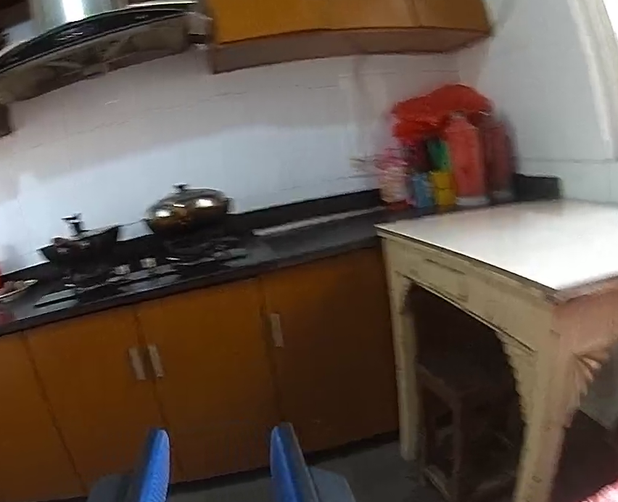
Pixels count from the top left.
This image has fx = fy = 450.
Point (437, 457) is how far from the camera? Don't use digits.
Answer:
Four feet.
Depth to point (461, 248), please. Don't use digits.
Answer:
Three feet.
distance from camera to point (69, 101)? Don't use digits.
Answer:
Five feet.
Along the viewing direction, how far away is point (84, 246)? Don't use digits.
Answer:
Four feet.
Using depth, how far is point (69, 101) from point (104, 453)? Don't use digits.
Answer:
Four feet.
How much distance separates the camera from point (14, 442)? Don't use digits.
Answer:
Four feet.
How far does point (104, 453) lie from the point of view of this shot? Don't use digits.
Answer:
Four feet.
